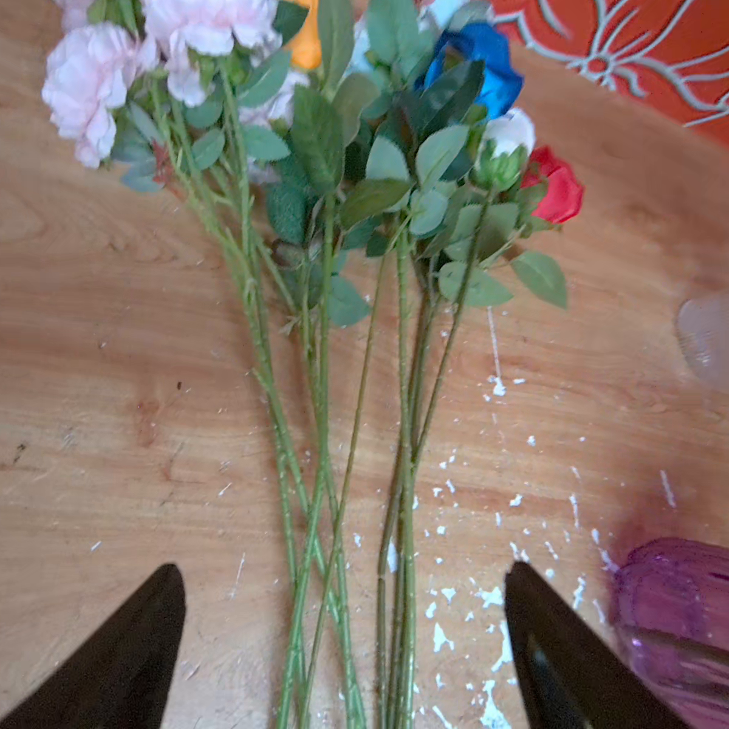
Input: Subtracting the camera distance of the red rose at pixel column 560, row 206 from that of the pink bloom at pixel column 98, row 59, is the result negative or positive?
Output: Negative
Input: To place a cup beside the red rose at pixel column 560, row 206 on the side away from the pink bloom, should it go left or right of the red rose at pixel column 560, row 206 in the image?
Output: Right
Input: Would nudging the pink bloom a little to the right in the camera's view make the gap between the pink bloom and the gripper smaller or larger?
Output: Smaller
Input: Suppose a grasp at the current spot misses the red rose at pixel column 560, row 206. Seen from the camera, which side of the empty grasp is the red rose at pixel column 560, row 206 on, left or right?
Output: Right
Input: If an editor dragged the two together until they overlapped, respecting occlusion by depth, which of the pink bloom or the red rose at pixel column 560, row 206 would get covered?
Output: The red rose
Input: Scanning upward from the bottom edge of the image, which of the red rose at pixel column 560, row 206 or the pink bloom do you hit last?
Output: The pink bloom
